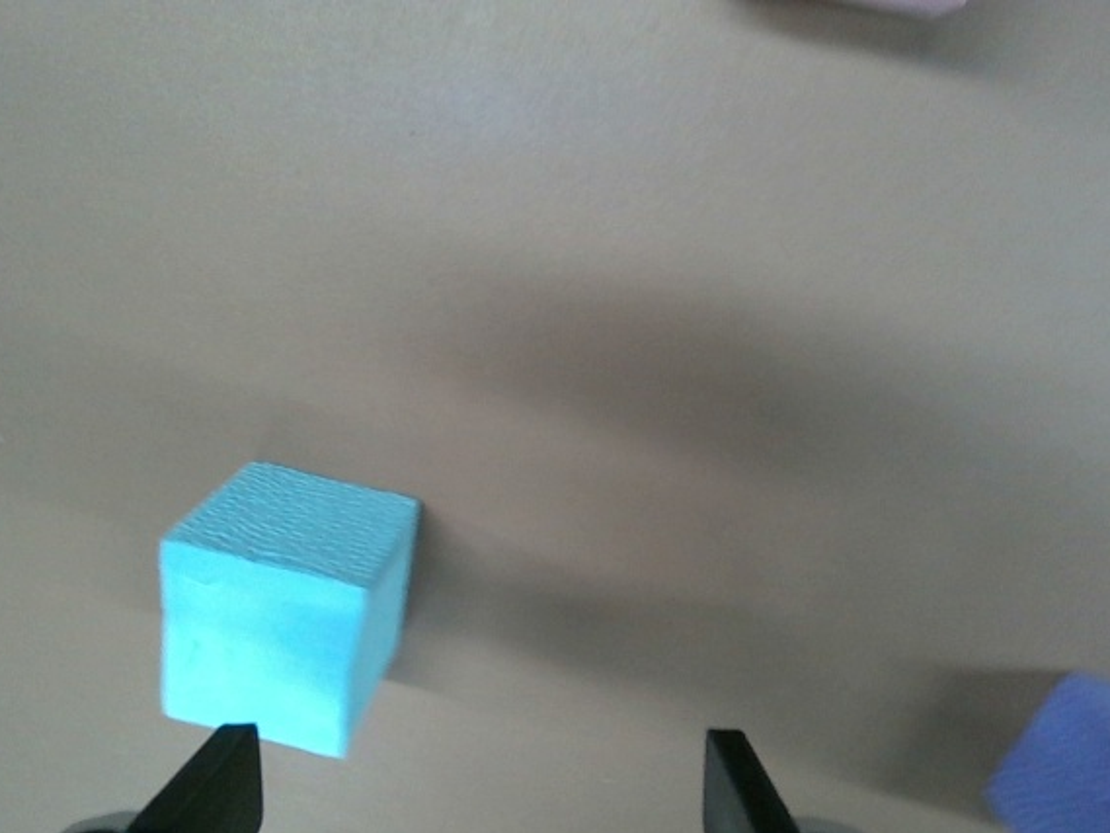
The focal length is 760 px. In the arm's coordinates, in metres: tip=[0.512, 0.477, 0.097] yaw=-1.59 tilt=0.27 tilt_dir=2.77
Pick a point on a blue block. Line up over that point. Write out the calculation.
Blue block: at (285, 574)
Going straight down, the gripper lands at: (532, 533)
Gap right in the picture: about -0.063 m
Gap up in the picture: about 0.015 m (measured parallel to the ground, though from here the point appears below the landing spot)
Picture right, in the arm's axes = (cos(yaw), sin(yaw)) = (cos(-1.59), sin(-1.59)) = (-0.019, -1.000)
Picture up, in the arm's axes = (-sin(yaw), cos(yaw)) = (1.000, -0.019)
Move = gap right * picture right + gap up * picture up = -0.063 * (-0.019, -1.000) + 0.015 * (1.000, -0.019) = (0.016, 0.063) m
Goal = tip + move = (0.512, 0.477) + (0.016, 0.063) = (0.528, 0.540) m
Length of the move = sqrt(0.016^2 + 0.063^2) = 0.065 m
Lined up already (within 0.02 m)? 0.065 >= 0.02, so no
